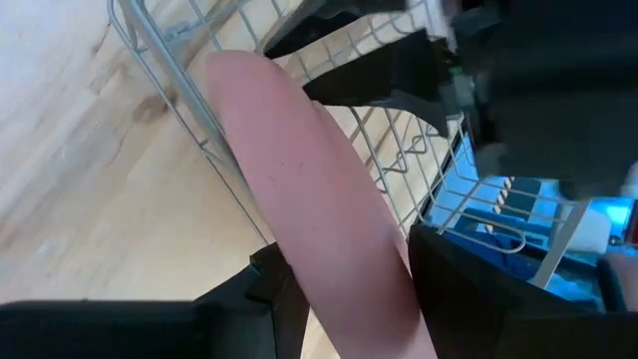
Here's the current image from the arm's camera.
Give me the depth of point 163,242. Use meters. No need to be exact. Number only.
0.23
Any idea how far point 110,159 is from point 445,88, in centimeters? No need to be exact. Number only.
20
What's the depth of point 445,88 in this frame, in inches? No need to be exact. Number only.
6
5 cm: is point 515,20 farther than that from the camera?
yes
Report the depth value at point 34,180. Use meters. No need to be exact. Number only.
0.18
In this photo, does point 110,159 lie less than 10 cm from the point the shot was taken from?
no
